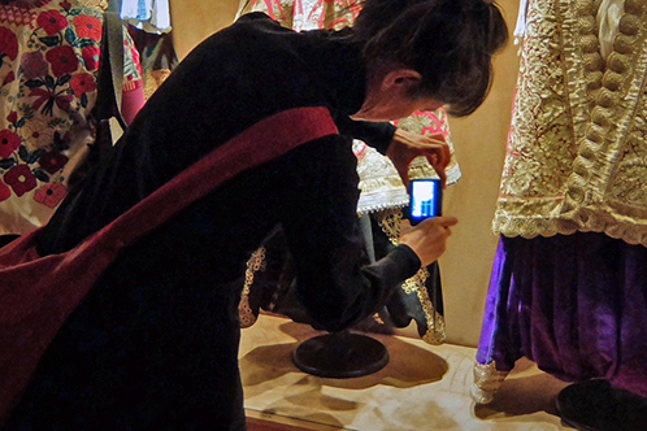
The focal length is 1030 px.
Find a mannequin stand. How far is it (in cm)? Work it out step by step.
Pixel: (341, 355)
Edge pixels: (294, 356), (387, 355)
Apparent size = sqrt((387 - 294)^2 + (356 - 355)^2) = 93 px
Actual size: about 24.7 cm
Distance = focal length * actual size / apparent size = 1030 * 24.7 / 93 = 273.6 cm
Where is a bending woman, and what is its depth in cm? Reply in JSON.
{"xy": [212, 240], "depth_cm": 164.9}
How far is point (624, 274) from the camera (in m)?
2.343
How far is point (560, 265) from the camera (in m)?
2.409
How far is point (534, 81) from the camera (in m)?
2.374
